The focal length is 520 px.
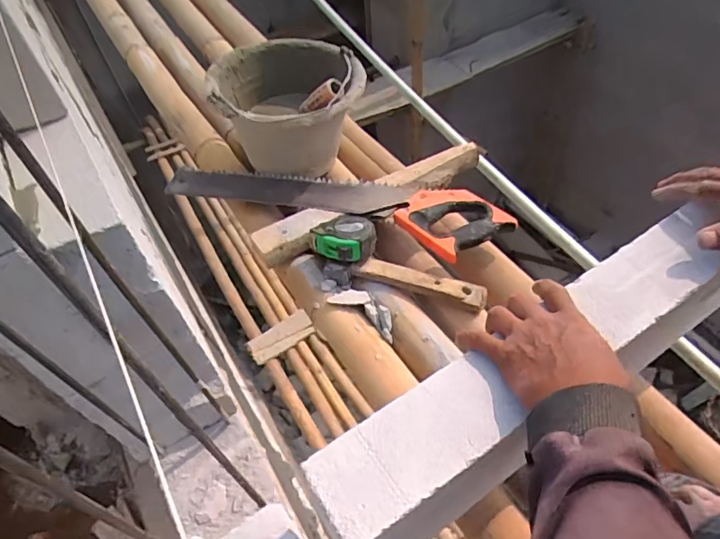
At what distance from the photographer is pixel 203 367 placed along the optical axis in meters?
0.644

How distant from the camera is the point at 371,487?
1.222 feet

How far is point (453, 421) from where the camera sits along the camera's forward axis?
1.313ft

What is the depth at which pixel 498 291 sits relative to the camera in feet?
2.374

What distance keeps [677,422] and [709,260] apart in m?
0.214

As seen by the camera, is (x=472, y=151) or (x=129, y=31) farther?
(x=129, y=31)

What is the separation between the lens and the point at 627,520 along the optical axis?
0.858 ft

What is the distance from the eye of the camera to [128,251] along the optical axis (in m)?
0.467

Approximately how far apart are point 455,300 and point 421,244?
10.7 centimetres

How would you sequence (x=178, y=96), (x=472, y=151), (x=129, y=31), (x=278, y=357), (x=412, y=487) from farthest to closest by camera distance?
1. (x=278, y=357)
2. (x=129, y=31)
3. (x=178, y=96)
4. (x=472, y=151)
5. (x=412, y=487)

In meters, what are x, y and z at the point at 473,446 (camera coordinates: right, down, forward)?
(0.085, 0.133, 0.386)

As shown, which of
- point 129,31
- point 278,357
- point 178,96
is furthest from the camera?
point 278,357

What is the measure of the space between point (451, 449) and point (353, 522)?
3.48 inches

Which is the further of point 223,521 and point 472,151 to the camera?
point 472,151

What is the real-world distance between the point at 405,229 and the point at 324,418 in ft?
6.151

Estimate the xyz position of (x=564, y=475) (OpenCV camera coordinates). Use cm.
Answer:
(11.4, 11.5, 28.8)

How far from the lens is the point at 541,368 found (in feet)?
1.259

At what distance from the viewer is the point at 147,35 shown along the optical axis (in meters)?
1.330

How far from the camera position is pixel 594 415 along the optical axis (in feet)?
1.058

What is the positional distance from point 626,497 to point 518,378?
0.402 feet

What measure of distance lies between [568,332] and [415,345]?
295 mm

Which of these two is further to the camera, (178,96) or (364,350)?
(178,96)

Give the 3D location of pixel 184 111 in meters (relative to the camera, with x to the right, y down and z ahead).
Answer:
(-0.356, -0.323, 1.050)
